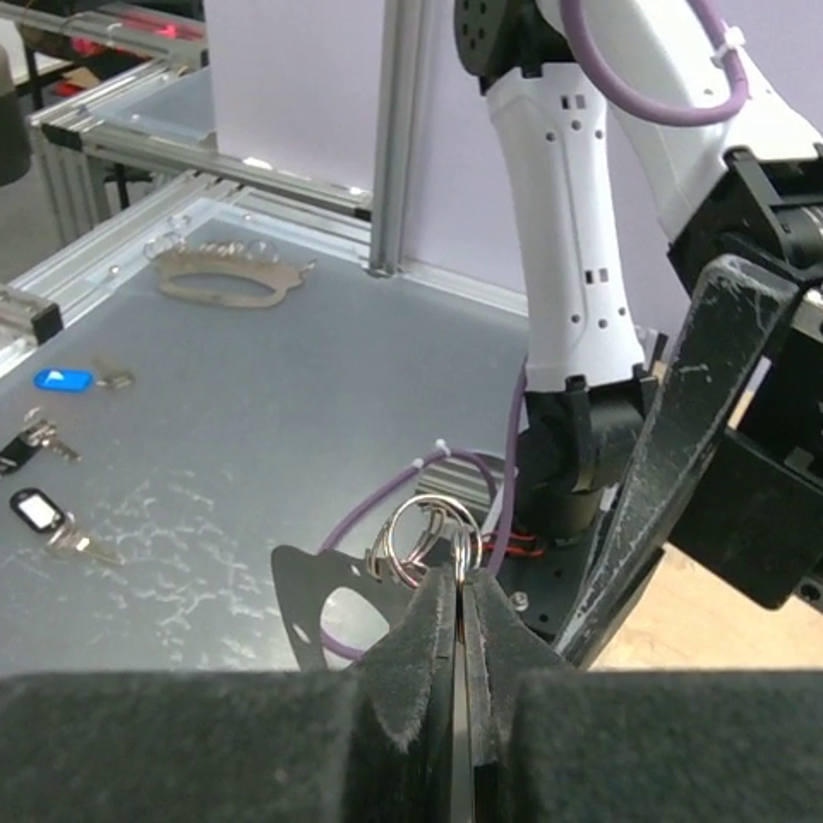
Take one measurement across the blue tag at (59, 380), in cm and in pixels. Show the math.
Physical size ≈ 4.8 cm
Edges: (35, 380), (95, 380)
Size in pixels = 95 - 35 = 60 px
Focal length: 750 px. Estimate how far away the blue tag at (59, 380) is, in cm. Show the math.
Distance = focal length * physical size / size in pixels = 750 * 4.8 / 60 = 60.0 cm
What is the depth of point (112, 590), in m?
0.485
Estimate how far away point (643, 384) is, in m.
0.472
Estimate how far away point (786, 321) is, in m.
0.188
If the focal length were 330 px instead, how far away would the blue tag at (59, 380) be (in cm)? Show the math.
Distance = focal length * physical size / size in pixels = 330 * 4.8 / 60 = 26.4 cm
